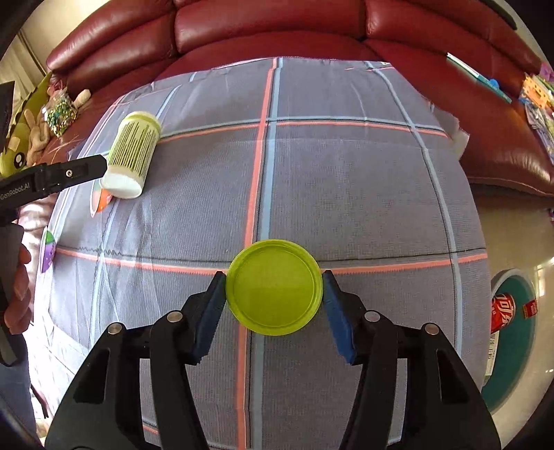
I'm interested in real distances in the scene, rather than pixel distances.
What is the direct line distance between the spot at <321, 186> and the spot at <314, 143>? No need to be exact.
About 48 mm.
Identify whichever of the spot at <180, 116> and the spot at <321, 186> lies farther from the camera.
The spot at <180, 116>.
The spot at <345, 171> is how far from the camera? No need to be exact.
About 172 mm.
